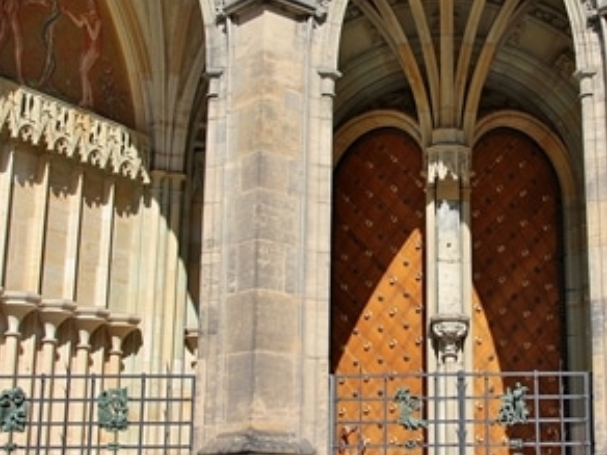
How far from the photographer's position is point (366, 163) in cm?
1695

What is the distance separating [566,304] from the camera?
1581 cm

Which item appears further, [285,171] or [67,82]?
[67,82]

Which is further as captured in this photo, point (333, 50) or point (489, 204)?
point (489, 204)

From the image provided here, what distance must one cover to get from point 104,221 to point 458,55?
5108mm

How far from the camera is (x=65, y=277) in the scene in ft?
46.0

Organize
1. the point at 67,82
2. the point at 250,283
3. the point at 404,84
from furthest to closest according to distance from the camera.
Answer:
the point at 404,84, the point at 67,82, the point at 250,283

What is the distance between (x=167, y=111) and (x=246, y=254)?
4.50 m

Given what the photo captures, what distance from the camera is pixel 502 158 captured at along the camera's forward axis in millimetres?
16709

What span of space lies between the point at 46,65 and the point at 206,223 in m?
3.59

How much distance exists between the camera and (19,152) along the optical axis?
13.7m

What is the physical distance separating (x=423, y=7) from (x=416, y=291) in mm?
3690

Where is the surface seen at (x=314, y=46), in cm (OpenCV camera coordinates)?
(11, -172, 1194)

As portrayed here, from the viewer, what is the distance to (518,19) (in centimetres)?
1622

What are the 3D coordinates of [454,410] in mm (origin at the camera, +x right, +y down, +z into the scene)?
(1771, 2153, 14667)

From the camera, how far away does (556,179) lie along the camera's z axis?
649 inches

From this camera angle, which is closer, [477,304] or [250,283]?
[250,283]

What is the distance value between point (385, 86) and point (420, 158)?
1.11 metres

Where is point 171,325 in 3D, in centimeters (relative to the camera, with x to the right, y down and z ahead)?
(-153, 114, 1489)

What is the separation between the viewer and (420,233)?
53.6ft

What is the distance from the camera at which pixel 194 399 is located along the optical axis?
1129cm

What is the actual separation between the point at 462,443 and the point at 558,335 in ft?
19.4

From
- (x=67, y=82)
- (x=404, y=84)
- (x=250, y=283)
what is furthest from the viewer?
(x=404, y=84)
